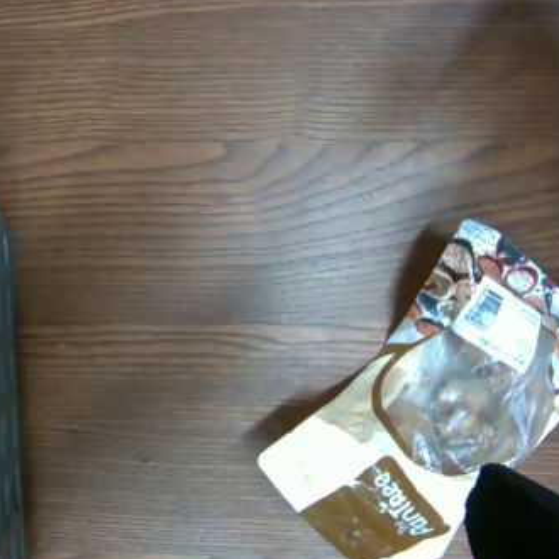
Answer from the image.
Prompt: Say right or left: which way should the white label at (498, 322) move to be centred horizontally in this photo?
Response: left

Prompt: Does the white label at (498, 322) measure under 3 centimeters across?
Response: no

